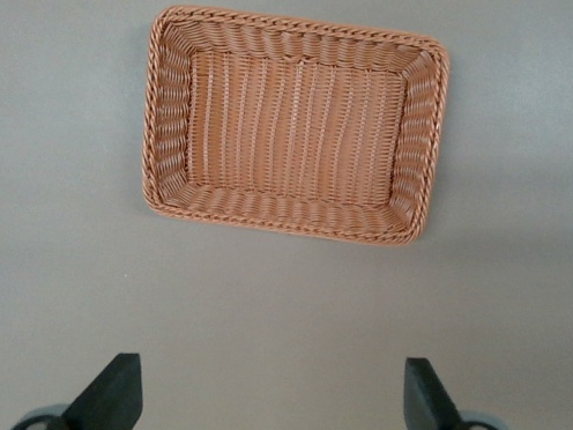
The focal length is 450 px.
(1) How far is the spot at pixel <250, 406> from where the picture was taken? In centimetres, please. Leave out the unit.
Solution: 65.4
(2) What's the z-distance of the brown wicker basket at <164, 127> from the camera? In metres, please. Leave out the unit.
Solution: 0.549
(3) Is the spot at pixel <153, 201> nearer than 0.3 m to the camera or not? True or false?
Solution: False
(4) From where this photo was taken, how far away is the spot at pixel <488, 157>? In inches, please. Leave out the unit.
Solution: 22.5
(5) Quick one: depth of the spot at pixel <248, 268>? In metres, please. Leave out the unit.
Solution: 0.617
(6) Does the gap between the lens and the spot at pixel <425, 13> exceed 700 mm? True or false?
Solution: False
